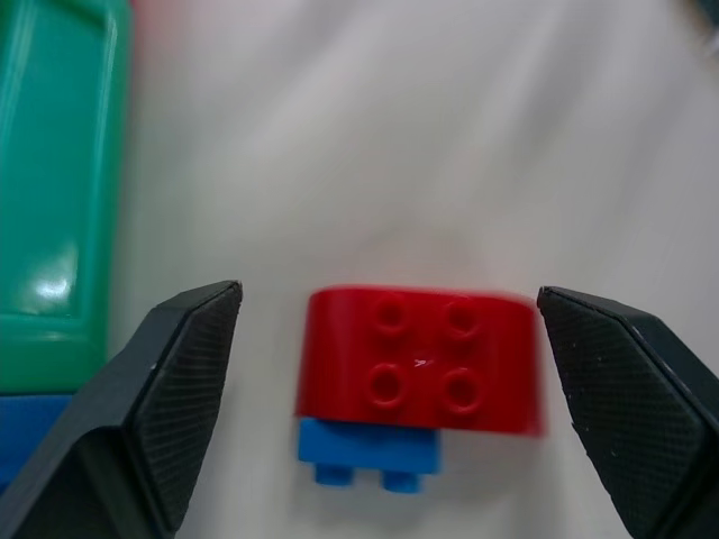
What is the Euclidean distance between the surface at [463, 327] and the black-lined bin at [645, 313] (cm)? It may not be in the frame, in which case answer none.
none
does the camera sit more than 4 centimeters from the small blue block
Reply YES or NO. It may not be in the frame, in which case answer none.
YES
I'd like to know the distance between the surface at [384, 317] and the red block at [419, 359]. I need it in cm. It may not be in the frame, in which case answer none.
1.2 centimeters
